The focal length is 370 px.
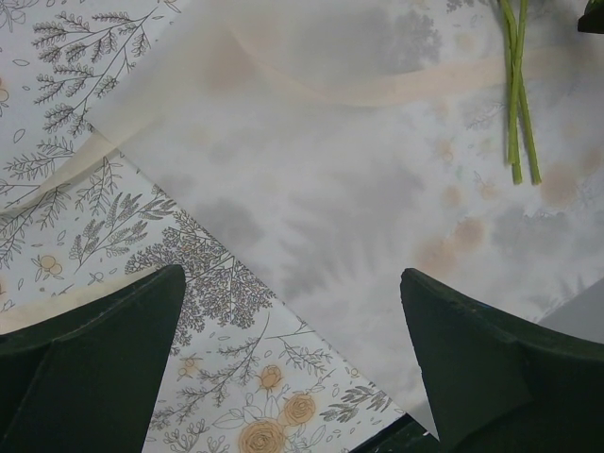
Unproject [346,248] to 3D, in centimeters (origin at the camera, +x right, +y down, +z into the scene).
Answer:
(4.4, 1.6, 31.2)

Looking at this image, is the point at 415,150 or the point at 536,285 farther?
the point at 536,285

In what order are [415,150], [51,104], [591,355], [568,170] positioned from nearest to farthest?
[591,355] → [51,104] → [415,150] → [568,170]

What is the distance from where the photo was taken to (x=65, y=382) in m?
0.07

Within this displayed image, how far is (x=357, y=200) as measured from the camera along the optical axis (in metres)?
0.31

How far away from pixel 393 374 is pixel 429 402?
0.755ft

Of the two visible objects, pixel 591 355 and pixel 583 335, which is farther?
pixel 583 335

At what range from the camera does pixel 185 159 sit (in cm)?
28.3

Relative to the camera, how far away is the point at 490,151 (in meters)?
0.33

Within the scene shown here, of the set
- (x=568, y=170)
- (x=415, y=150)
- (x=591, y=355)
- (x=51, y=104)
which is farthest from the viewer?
(x=568, y=170)

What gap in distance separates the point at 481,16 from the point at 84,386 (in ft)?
1.28

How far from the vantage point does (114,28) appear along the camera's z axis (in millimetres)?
268

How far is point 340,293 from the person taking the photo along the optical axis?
0.31 metres

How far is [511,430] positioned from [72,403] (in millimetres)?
90

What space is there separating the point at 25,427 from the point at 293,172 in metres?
0.25

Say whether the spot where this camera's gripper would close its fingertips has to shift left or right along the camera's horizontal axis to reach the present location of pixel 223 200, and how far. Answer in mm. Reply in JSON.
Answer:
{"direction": "left", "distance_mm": 55}

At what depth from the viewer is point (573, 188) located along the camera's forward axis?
1.153 ft

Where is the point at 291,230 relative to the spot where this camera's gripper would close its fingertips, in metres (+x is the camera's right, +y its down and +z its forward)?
(-0.001, -0.017, 0.153)

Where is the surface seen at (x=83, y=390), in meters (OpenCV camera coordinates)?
(-0.046, 0.035, 0.080)

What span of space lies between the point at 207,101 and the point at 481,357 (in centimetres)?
26.0

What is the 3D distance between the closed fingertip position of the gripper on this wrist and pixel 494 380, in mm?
84

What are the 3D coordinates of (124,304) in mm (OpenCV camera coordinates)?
(-46, 20, 100)

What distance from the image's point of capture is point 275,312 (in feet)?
1.00

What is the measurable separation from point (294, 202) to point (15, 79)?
0.717 feet

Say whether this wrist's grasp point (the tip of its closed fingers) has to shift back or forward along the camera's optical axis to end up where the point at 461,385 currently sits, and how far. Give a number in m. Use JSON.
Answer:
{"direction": "back", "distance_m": 0.053}

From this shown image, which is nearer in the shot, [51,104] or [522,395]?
[522,395]

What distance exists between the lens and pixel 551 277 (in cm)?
35.4
